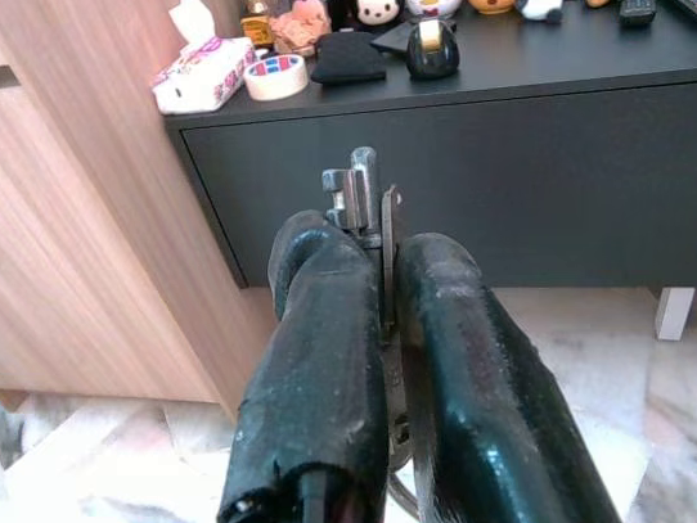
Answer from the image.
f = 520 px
the spot at 45,167 ↔ the spot at 367,212 distance (centimetres)	67.9
direct distance the spot at 441,0–the spot at 127,215 (centimetres)	61.1
farthest of the spot at 45,167 and the spot at 441,0	spot at 441,0
